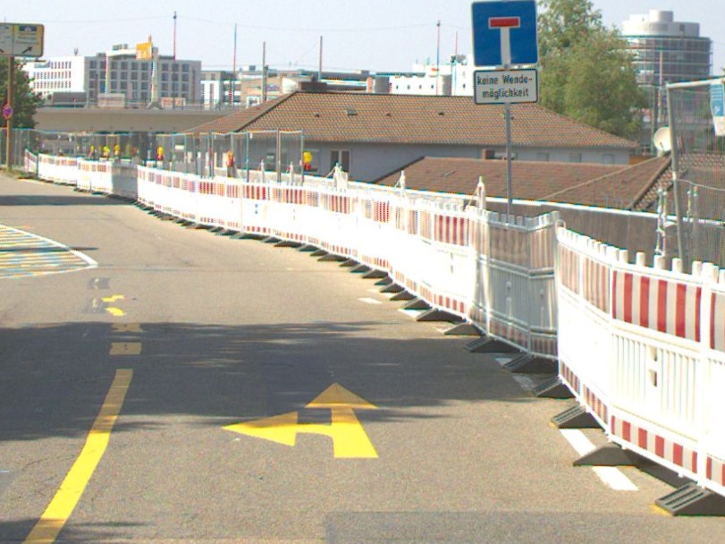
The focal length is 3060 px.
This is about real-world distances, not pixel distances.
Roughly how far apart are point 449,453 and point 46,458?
218 centimetres

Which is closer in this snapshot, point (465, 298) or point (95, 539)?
point (95, 539)

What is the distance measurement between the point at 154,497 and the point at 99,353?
9748mm

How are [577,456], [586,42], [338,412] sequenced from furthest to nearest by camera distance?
[586,42] > [338,412] > [577,456]

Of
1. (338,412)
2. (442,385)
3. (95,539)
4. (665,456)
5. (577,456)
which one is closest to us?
(95,539)

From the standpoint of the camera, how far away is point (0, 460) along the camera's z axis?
16.4m

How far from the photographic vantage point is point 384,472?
15.7 metres

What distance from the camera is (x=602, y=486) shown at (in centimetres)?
1500

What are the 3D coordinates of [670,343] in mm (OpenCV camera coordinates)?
(1503, 344, 15029)

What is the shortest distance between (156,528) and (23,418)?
5607mm

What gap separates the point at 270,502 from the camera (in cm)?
1429

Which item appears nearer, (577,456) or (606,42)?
(577,456)

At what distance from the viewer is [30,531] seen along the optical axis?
43.0 ft

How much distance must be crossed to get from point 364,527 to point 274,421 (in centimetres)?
502

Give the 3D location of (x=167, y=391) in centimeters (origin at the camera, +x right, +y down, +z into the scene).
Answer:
(-132, 80, 2067)

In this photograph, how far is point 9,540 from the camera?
12.9 m

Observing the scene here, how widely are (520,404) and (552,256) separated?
10.3 feet

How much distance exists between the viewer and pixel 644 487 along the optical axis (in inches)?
589

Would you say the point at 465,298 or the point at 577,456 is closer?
the point at 577,456

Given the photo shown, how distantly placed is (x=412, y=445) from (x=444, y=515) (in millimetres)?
3260

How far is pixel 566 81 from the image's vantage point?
27.5 metres

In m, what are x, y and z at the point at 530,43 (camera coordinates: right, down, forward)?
(1.52, -2.06, 27.80)

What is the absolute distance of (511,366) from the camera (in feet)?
75.1
